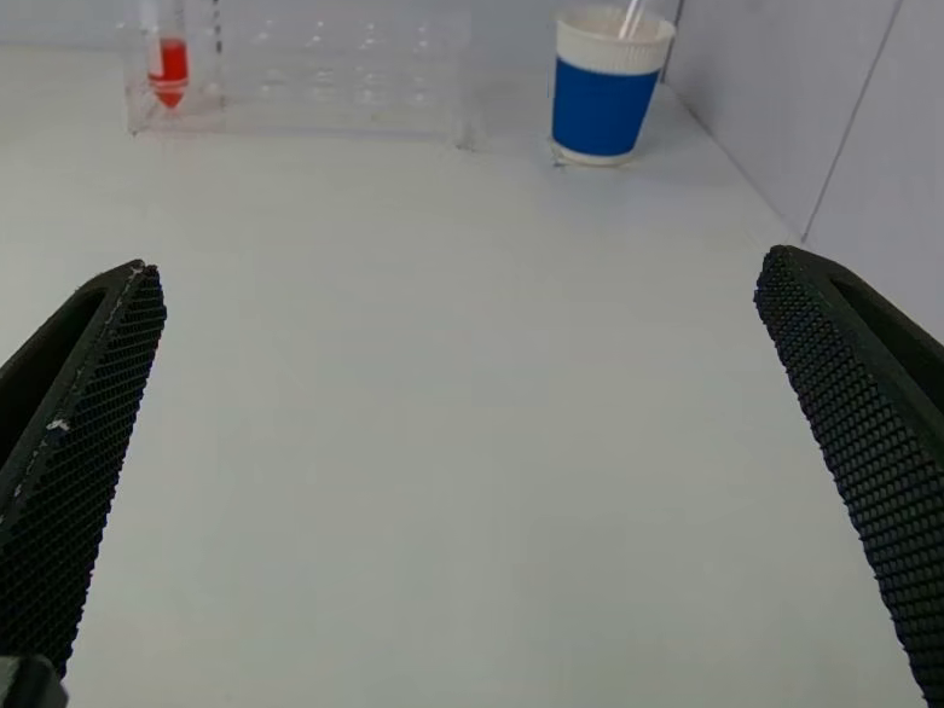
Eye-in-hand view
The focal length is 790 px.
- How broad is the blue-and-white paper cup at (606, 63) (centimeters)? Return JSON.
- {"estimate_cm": 6.4}
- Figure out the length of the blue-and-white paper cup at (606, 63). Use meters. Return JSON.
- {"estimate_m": 0.110}
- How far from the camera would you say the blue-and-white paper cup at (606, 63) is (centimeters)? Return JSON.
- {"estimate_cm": 49.6}
